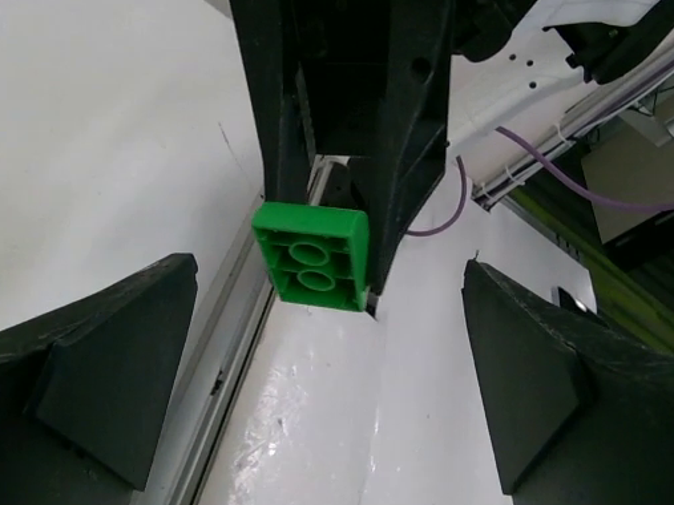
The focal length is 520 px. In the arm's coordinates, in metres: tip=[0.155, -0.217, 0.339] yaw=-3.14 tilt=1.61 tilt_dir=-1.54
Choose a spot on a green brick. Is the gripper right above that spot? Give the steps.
Green brick: pixel (313, 245)
Where the gripper would land: (63, 503)
Gap right in the picture ≈ 0.004 m
Gap up in the picture ≈ 0.022 m
Picture right, in the arm's axes = (cos(yaw), sin(yaw)) = (cos(-3.14), sin(-3.14)) = (-1.000, -0.002)
Picture up, in the arm's axes = (-sin(yaw), cos(yaw)) = (0.002, -1.000)
Move = gap right × picture right + gap up × picture up = 0.004 × (-1.000, -0.002) + 0.022 × (0.002, -1.000) = (-0.004, -0.022) m
New position = tip + move = (0.155, -0.217) + (-0.004, -0.022) = (0.151, -0.239) m
Length of the move = √((-0.004)² + (-0.022)²) = 0.022 m
Lined up (within 0.02 m)? 0.022 ≥ 0.02, so no
